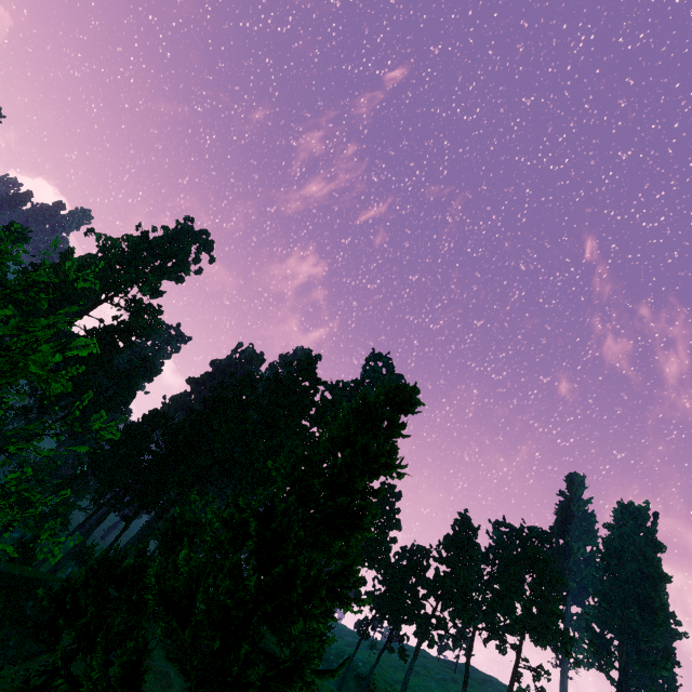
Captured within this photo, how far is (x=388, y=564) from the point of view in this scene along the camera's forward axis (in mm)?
57531

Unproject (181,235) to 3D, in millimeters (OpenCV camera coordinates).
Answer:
(-34134, -22942, 71625)

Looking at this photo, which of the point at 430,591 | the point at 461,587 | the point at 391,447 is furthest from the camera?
the point at 430,591

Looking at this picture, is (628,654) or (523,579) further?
(628,654)

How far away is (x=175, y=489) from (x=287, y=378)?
22.1 meters

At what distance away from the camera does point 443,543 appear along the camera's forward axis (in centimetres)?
6050

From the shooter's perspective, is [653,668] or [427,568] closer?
[427,568]

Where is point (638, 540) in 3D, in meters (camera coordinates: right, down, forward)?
(64.93, 43.09, 76.81)

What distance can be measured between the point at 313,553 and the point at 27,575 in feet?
85.2

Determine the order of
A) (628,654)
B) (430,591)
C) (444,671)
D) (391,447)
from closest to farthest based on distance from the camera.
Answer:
1. (391,447)
2. (430,591)
3. (628,654)
4. (444,671)

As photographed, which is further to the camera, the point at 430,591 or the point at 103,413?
the point at 430,591

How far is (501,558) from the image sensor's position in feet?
201

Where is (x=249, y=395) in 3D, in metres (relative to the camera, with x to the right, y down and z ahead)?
(-13.95, 7.09, 49.88)

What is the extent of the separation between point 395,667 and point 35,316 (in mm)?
96857

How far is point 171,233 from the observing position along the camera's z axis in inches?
2591

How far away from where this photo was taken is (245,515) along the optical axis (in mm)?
12664

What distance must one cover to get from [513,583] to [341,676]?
114 feet

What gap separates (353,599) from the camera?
12.1 meters

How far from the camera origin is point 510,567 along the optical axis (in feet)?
193

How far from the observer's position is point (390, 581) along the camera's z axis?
57.2 meters

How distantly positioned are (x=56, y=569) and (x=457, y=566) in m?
53.1

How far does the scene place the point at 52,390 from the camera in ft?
30.7

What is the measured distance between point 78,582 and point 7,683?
34.0 feet
